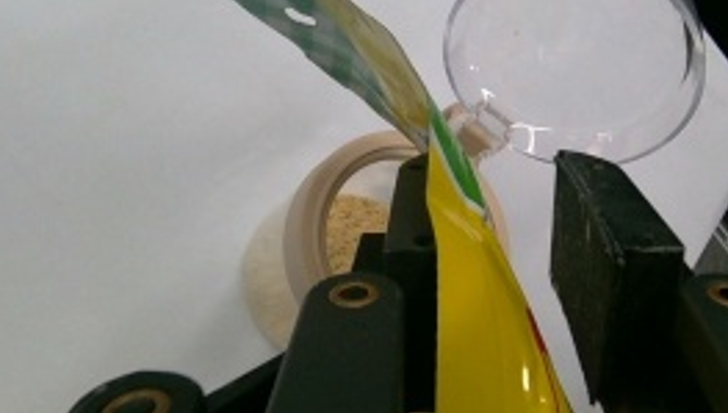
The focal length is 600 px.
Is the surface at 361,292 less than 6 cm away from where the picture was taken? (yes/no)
No.
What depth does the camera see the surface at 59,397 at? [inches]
9.5 in from the camera.
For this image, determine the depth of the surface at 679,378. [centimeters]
Estimated at 7.4 cm.
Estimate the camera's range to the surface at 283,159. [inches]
Maybe 11.6 in.
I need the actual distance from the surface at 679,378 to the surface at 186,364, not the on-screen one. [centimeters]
That's roughly 22.0 cm.
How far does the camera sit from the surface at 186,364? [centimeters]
About 25.9 cm.
